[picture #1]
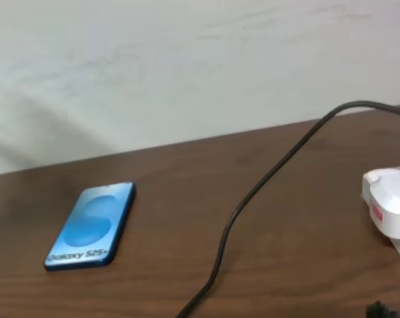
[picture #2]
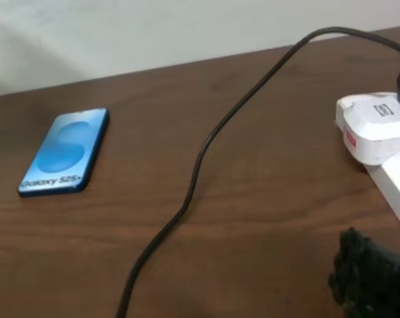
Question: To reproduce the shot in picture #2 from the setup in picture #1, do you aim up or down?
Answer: down

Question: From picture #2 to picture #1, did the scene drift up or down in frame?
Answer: down

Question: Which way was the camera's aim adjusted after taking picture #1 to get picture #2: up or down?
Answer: down

